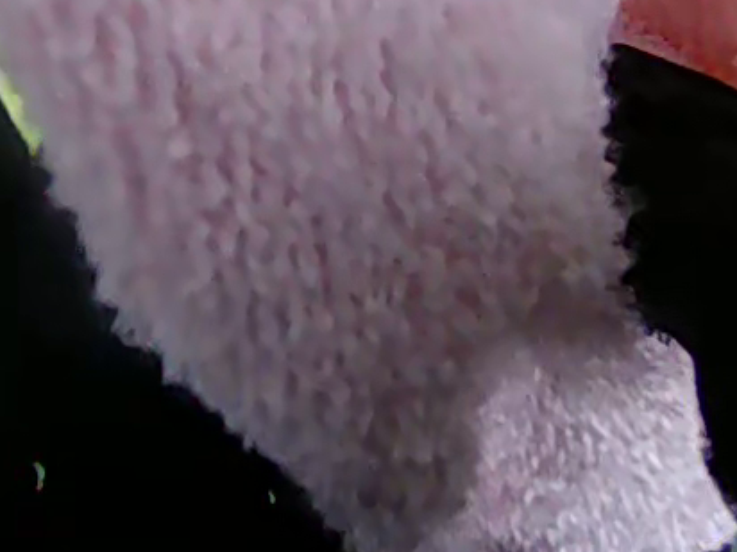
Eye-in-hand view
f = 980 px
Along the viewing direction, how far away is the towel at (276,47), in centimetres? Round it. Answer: Roughly 7 centimetres from the viewpoint.
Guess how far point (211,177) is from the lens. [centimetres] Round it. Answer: About 7 centimetres from the camera.
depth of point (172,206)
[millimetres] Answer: Roughly 71 millimetres from the viewpoint.
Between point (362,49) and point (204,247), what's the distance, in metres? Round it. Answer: It's about 0.02 metres.
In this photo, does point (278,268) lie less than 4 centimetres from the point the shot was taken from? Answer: No.
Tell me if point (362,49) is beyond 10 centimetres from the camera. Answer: No.
